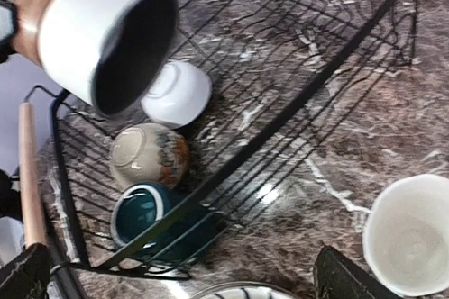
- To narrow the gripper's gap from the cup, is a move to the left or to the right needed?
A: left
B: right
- B
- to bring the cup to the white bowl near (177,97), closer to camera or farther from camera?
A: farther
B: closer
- A
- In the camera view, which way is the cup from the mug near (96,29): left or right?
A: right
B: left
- A
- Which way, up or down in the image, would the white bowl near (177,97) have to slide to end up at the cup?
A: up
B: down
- B
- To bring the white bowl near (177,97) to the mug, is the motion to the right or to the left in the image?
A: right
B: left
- B
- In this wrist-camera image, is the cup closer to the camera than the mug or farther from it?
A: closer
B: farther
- B
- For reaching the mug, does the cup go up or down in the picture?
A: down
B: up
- B
